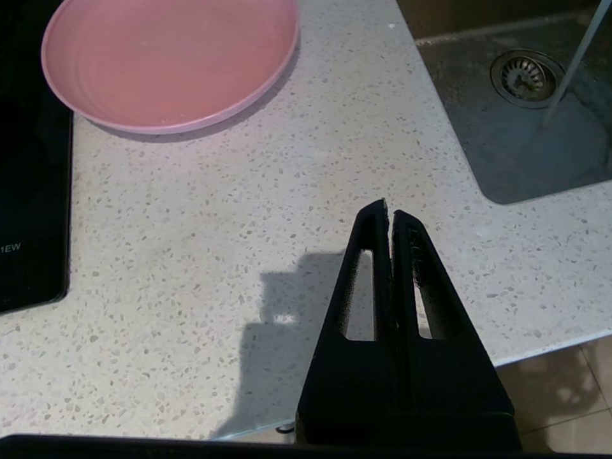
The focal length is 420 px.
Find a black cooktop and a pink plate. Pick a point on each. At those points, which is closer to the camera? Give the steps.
Black cooktop: at (2, 189), depth ~ 28.6 cm
Pink plate: at (158, 64), depth ~ 33.6 cm
Compare the depths: 28.6 < 33.6
Closer to the camera: black cooktop
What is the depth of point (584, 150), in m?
0.565
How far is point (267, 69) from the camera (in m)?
0.317
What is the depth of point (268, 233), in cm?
27.3
